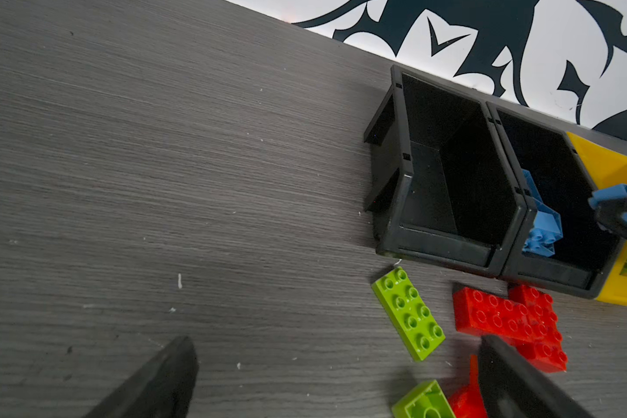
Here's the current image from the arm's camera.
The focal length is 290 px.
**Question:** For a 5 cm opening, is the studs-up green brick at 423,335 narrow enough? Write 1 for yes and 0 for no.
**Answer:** 1

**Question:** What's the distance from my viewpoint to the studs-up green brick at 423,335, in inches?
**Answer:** 9.2 in

